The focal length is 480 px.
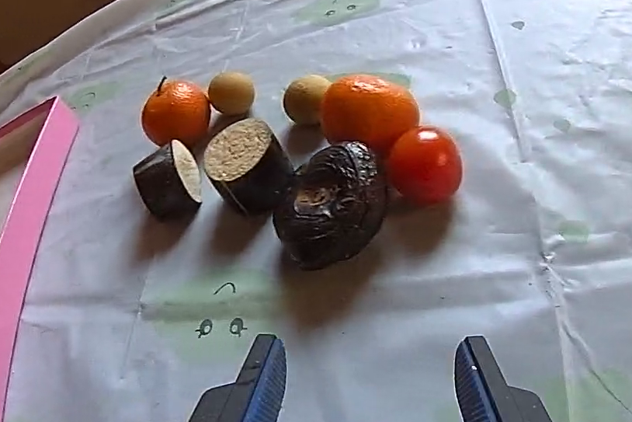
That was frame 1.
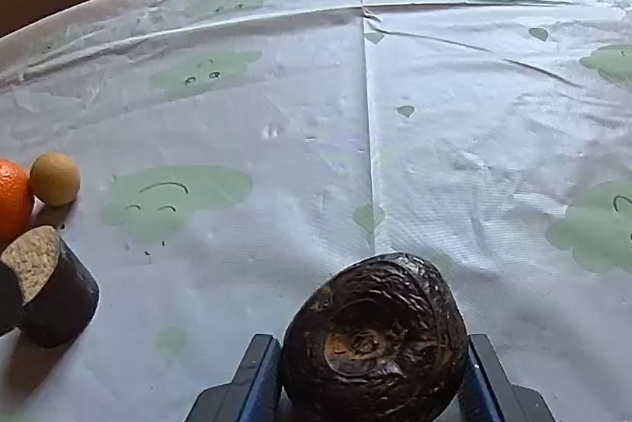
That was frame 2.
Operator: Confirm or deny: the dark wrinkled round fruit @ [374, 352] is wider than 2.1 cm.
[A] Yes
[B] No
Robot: A
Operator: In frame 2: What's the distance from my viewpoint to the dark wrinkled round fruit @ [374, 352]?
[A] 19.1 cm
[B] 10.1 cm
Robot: B
